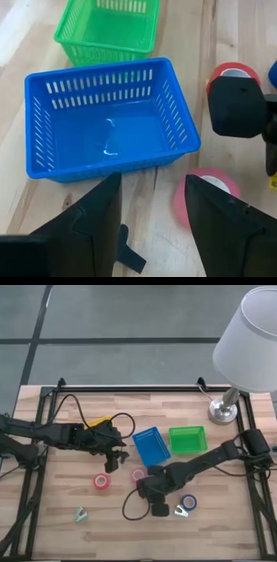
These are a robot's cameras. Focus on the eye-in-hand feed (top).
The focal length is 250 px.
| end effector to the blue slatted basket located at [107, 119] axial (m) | 0.193 |
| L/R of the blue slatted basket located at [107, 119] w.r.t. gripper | left |
